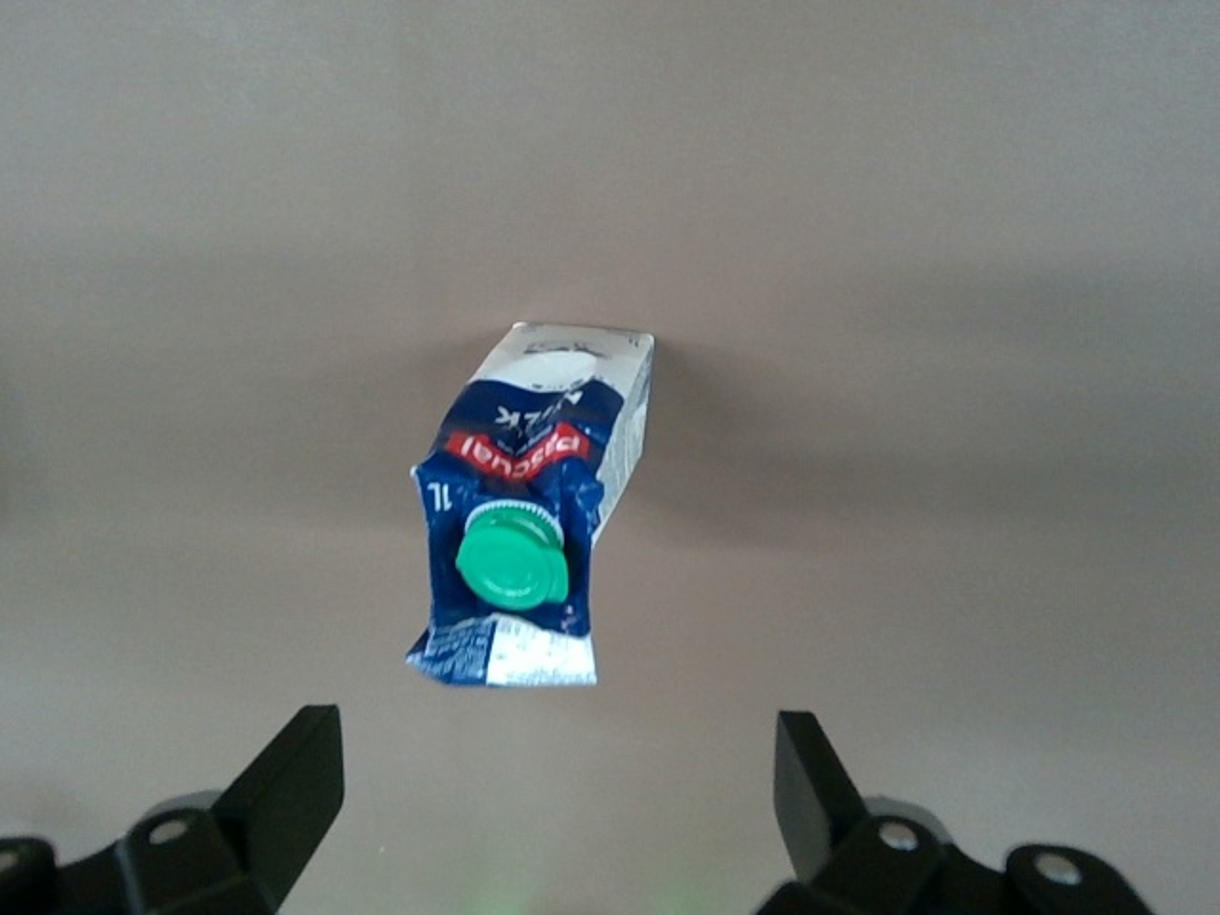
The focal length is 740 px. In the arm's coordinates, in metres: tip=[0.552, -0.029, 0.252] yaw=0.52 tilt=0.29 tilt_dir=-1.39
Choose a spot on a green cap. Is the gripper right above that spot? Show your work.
Green cap: at (509, 557)
Spot straight below the gripper: (618, 477)
Error right in the picture ~ -0.025 m
Error up in the picture ~ 0.009 m (measured in the arm's xy plane; from this camera angle, the point appears below the landing spot)
Picture right, in the arm's axes = (cos(yaw), sin(yaw)) = (cos(0.52), sin(0.52)) = (0.868, 0.497)
Picture up, in the arm's axes = (-sin(yaw), cos(yaw)) = (-0.497, 0.868)
Move = error right * picture right + error up * picture up = -0.025 * (0.868, 0.497) + 0.009 * (-0.497, 0.868) = (-0.026, -0.005) m
Goal = tip + move = (0.552, -0.029) + (-0.026, -0.005) = (0.526, -0.034) m
Distance to move = sqrt((-0.026)**2 + (-0.005)**2) = 0.026 m
Lined up (within 0.02 m)? 0.026 >= 0.02, so no
